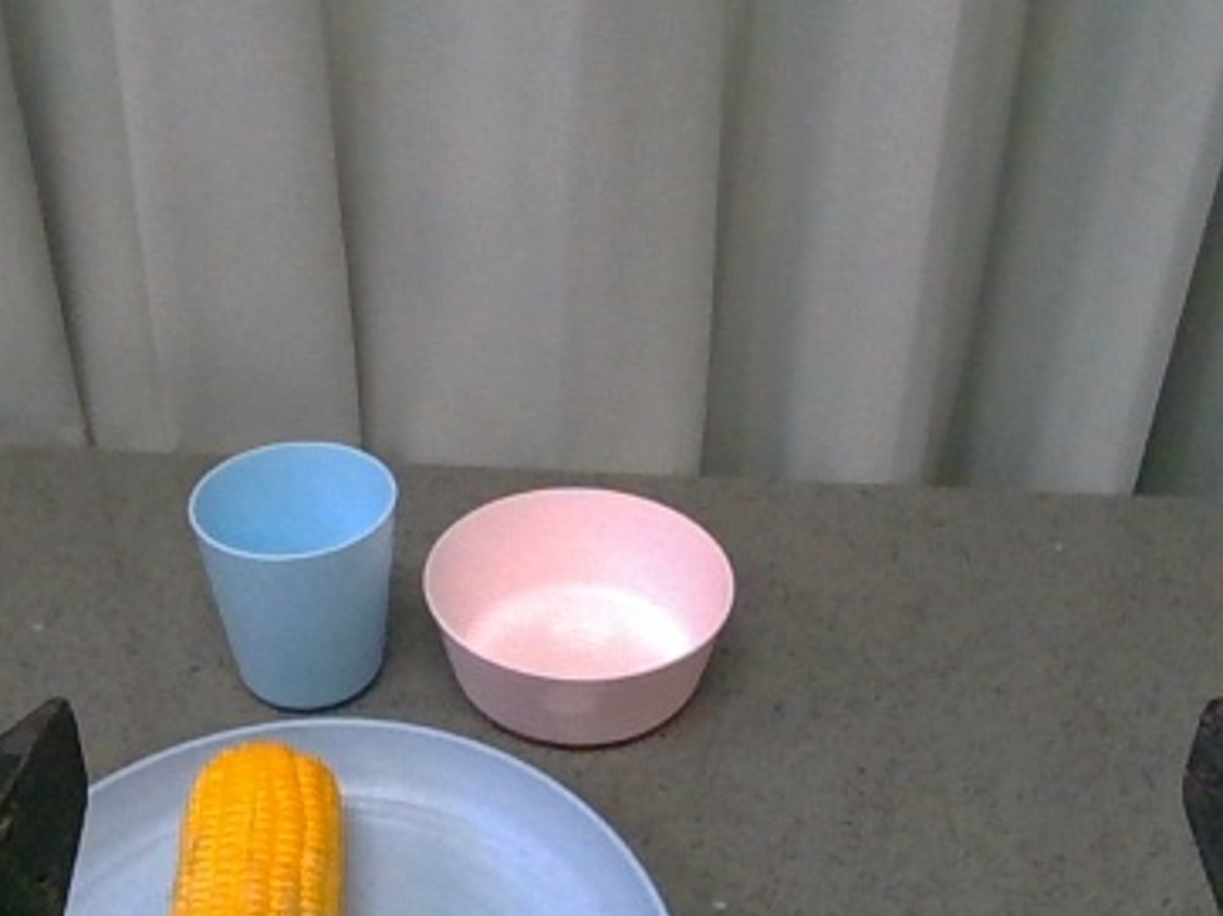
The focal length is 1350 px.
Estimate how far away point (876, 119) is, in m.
0.576
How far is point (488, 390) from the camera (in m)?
0.661
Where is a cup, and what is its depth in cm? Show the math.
Position in the image: (292, 569)
Endpoints: (207, 576), (390, 576)
Apparent size = 390 − 207 = 183 px
Real size ≈ 6.7 cm
Depth = focal length × real size ÷ apparent size = 1350 × 6.7 ÷ 183 = 49.4 cm
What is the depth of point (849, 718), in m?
0.518
